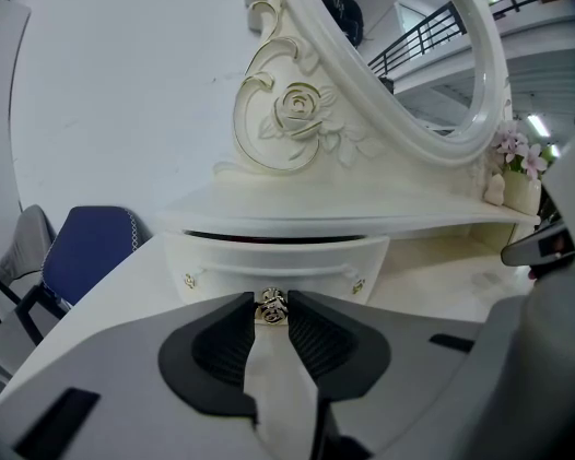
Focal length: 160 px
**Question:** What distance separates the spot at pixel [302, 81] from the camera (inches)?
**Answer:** 6.3 inches.

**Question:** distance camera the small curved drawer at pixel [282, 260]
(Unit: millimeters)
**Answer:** 102 millimeters.

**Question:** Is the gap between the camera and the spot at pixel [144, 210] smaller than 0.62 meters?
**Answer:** Yes.

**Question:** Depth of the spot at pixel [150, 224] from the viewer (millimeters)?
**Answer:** 265 millimeters.

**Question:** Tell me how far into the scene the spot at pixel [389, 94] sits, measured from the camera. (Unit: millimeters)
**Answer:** 162 millimeters.

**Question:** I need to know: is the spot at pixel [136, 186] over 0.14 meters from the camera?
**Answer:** Yes.

